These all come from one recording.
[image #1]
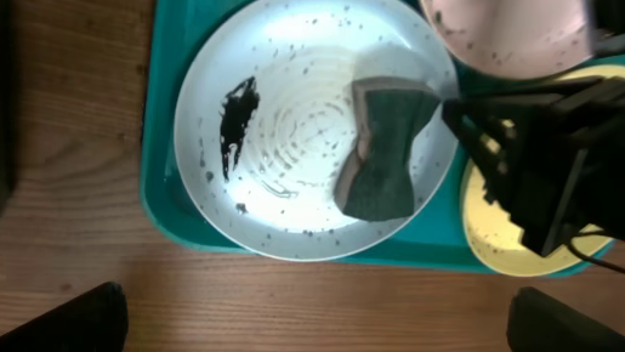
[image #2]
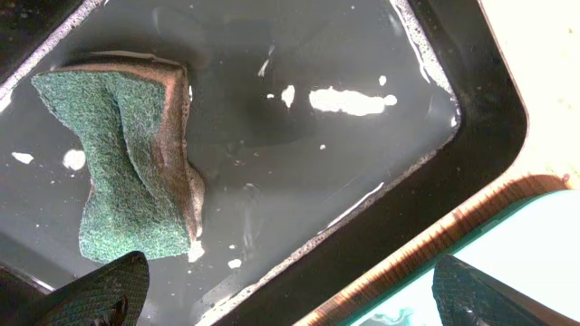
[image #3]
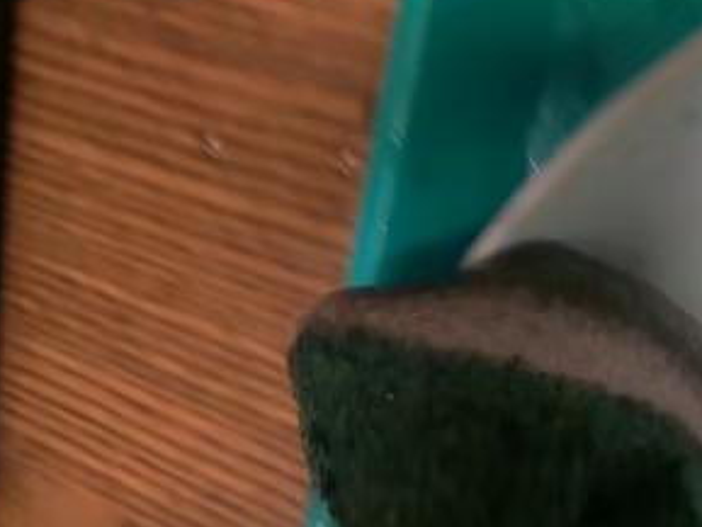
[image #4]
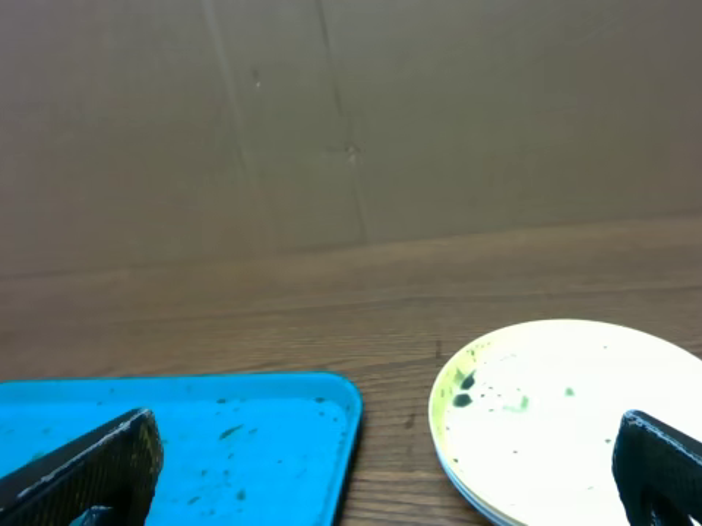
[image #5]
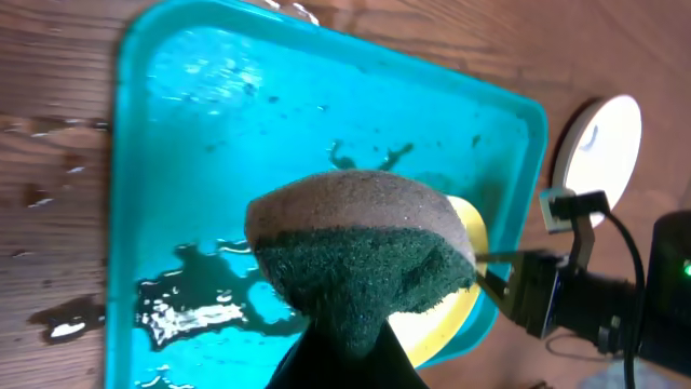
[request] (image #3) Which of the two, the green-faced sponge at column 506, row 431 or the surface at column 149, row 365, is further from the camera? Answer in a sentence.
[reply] That would be the surface at column 149, row 365.
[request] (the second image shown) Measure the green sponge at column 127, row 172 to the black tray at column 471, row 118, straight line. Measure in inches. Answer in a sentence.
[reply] My estimate is 7.1 inches.
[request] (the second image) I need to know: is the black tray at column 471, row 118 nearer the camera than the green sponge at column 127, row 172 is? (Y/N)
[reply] N
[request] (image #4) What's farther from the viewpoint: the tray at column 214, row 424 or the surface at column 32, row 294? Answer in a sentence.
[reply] The farther one is the surface at column 32, row 294.
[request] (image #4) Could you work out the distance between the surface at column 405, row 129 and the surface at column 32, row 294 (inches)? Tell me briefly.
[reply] About 24.2 inches apart.
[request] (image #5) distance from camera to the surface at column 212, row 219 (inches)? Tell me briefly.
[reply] Maybe 9.0 inches.
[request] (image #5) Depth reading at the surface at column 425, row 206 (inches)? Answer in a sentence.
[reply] The depth is 3.1 inches.
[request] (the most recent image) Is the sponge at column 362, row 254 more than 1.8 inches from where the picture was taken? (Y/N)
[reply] Y
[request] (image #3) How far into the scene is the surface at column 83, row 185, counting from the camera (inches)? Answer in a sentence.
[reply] The surface at column 83, row 185 sits about 5.3 inches away.
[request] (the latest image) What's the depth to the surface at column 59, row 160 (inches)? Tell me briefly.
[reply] 7.2 inches.
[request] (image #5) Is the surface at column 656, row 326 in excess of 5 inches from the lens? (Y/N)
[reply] Y
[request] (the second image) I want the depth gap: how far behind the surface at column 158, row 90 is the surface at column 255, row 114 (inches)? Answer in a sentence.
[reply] The surface at column 255, row 114 is 1.2 inches farther back.
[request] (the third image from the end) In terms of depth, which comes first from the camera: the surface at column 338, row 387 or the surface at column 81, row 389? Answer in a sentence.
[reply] The surface at column 338, row 387 is in front.
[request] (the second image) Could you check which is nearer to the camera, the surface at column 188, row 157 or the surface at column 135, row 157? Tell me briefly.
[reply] The surface at column 135, row 157, I think.
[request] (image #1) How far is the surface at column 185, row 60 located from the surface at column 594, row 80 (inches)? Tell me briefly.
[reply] 8.9 inches
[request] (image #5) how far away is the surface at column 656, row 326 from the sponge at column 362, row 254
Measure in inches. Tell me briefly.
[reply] Approximately 12.1 inches.
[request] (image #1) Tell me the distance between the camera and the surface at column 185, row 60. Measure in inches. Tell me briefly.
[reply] Depth: 9.1 inches.
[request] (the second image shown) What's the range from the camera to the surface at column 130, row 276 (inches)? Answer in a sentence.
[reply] It's about 3.4 inches away.
